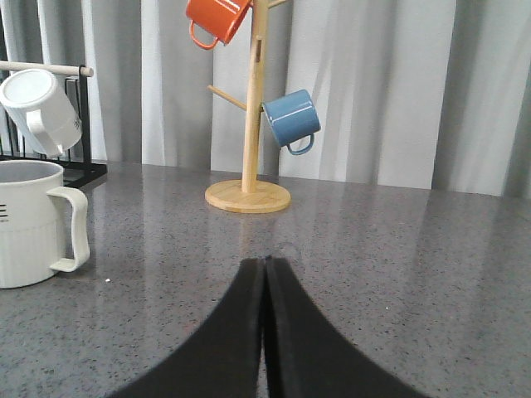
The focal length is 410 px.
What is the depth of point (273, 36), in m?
0.732
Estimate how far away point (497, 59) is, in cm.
67.7
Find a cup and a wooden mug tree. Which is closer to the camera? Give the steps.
Cup: pixel (34, 194), depth ≈ 34.7 cm
Wooden mug tree: pixel (246, 195), depth ≈ 61.9 cm
Comparison: 34.7 < 61.9
Answer: cup
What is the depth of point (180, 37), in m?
0.739
